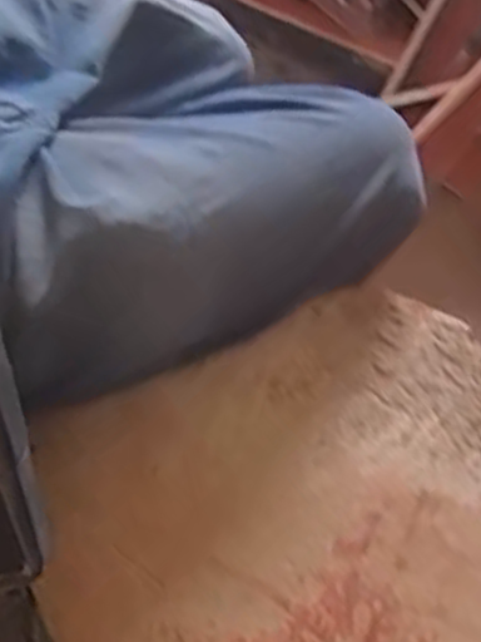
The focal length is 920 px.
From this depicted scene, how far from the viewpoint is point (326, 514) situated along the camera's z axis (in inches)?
23.37

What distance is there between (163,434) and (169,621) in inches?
4.76

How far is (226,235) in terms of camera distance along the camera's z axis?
56.5cm

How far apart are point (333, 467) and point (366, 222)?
0.161 metres

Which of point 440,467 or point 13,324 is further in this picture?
point 440,467

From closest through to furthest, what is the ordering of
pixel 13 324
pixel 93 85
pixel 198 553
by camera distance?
pixel 13 324 < pixel 198 553 < pixel 93 85

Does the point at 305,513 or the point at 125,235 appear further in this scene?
the point at 305,513

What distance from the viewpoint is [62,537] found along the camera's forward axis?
0.588 metres

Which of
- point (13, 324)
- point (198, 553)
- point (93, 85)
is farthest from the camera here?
point (93, 85)

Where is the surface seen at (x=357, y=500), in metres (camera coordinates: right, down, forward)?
(0.077, 0.119, 0.598)

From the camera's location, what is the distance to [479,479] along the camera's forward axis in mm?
607

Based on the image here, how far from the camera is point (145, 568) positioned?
58.2cm

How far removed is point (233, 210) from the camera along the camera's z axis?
56.9 centimetres

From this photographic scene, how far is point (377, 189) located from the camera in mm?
615

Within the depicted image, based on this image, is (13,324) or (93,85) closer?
(13,324)

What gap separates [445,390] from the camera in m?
0.626

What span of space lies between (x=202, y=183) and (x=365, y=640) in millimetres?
304

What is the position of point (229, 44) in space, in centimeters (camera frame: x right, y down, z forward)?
(-0.9, -23.8, 82.7)

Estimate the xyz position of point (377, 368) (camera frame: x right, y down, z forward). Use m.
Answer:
(0.094, 0.033, 0.630)

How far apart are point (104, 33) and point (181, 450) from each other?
0.325 m

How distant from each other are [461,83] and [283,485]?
0.873 m

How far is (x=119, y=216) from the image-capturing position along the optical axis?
54.4 centimetres

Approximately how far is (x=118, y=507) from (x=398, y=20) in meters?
1.022
